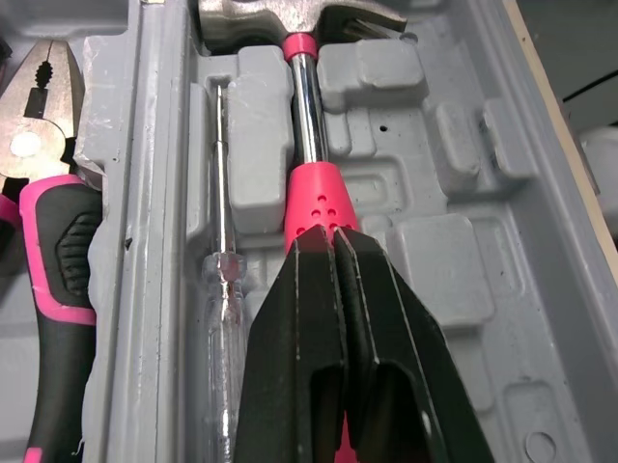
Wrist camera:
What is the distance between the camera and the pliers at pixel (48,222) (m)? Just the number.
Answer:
0.101
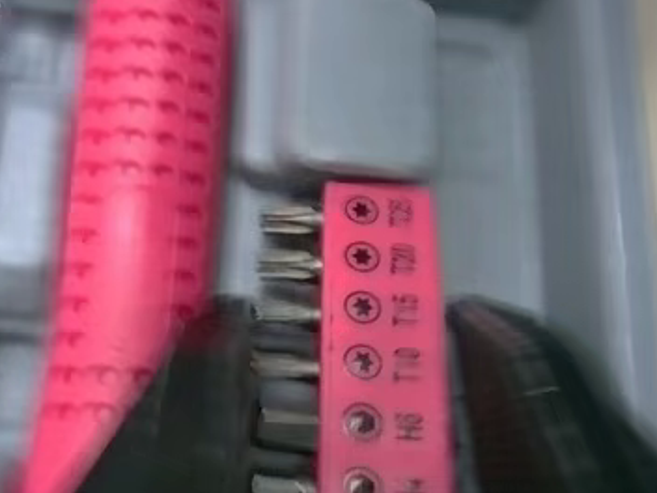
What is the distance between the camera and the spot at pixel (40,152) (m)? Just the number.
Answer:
0.104
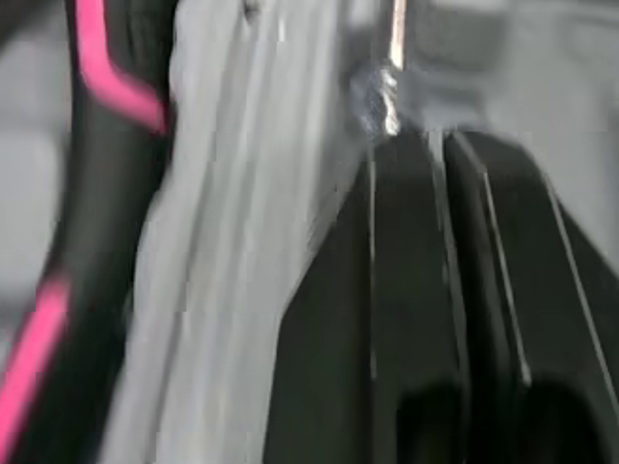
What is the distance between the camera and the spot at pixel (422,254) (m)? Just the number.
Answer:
0.068
